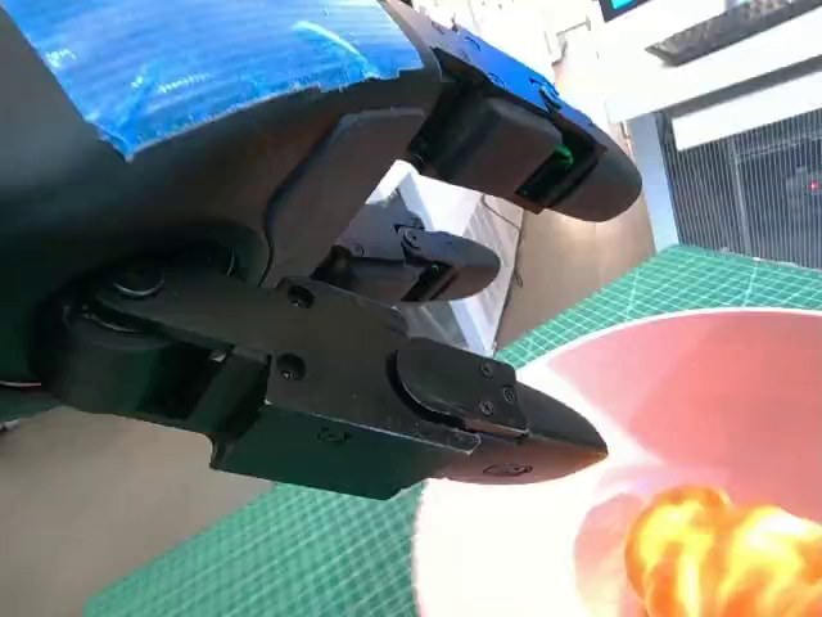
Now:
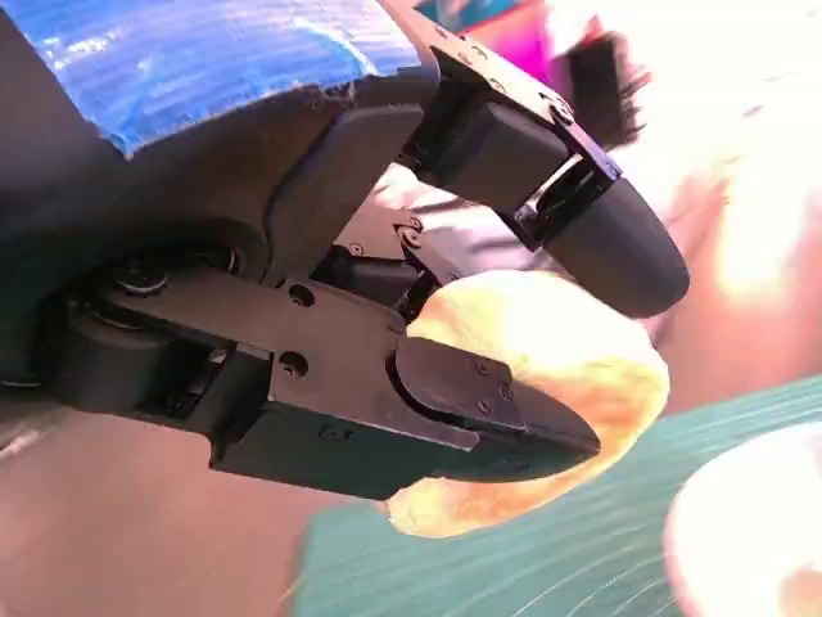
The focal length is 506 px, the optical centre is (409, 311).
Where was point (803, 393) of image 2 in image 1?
[613, 302]
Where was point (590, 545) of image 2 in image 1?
[412, 532]
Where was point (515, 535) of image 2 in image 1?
[333, 544]
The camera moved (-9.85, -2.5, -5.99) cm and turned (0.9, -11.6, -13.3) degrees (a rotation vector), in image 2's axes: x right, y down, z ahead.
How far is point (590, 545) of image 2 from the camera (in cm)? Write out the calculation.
In image 1: (412, 532)
Lens distortion: small
Corrected for the turn = (412, 532) rotated by (-0.9, 11.6, 13.3) degrees = (462, 551)
Disparity in x = 462 - 590 = -128 px
Pixels from centre = 462 - 409 = 53 px
Depth = (focal length * move right - pixels from centre * move ahead) / disparity = (506 * (-9.85) - 53 * (-5.99)) / (-128) = (-4984.1 - (-317.47)) / (-128) = -4666.63 / (-128) = 36.5 cm
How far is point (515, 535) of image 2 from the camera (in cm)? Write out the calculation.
In image 1: (333, 544)
Lens distortion: small
Corrected for the turn = (333, 544) rotated by (-0.9, 11.6, 13.3) degrees = (383, 537)
Disparity in x = 383 - 515 = -132 px
Pixels from centre = 383 - 409 = -26 px
Depth = (focal length * move right - pixels from centre * move ahead) / disparity = (506 * (-9.85) - (-26) * (-5.99)) / (-132) = (-4984.1 - 155.74) / (-132) = -5139.84 / (-132) = 38.9 cm
